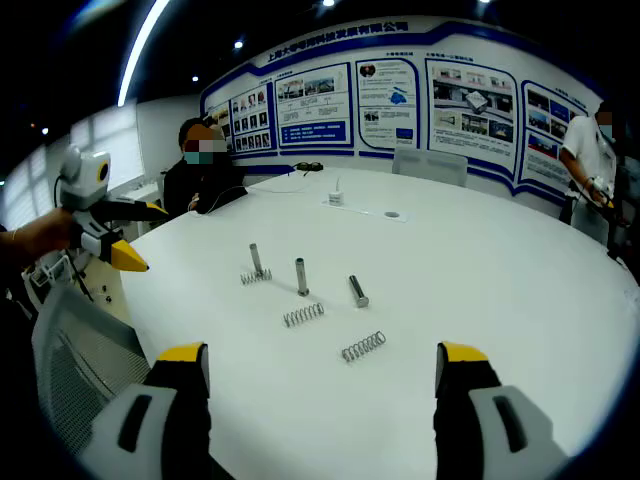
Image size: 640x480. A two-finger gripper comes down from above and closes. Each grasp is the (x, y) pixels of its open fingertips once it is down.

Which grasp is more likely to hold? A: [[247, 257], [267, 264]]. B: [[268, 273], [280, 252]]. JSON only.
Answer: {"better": "A", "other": "misses"}

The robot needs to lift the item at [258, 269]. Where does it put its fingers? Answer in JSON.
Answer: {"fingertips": [[250, 271], [262, 252]]}

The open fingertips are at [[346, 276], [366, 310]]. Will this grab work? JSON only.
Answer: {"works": true}

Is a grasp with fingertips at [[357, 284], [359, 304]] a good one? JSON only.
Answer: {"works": false, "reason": "too_narrow"}

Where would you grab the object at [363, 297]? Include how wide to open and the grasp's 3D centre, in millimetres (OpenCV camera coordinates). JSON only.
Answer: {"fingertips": [[347, 293], [367, 289]], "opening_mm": 32, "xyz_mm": [49, 64, 296]}

